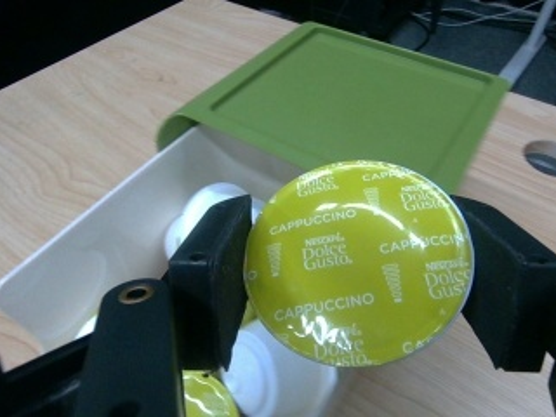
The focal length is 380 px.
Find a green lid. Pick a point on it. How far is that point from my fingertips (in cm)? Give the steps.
Where the fingertips would meet: pixel (340, 230), depth ≈ 11.2 cm
Green lid: pixel (337, 98), depth ≈ 20.3 cm
Ahead = object depth - fingertip depth = 20.3 - 11.2 = 9.1 cm
Right of the fingertips ≈ 0.6 cm
Down from the fingertips ≈ -6.6 cm
Distance = √(ahead² + right² + down²) = √(9.1² + 0.6² + (-6.6)²) = 11.3 cm
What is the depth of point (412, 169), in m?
0.166
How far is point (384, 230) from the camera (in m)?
0.080
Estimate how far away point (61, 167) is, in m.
0.352
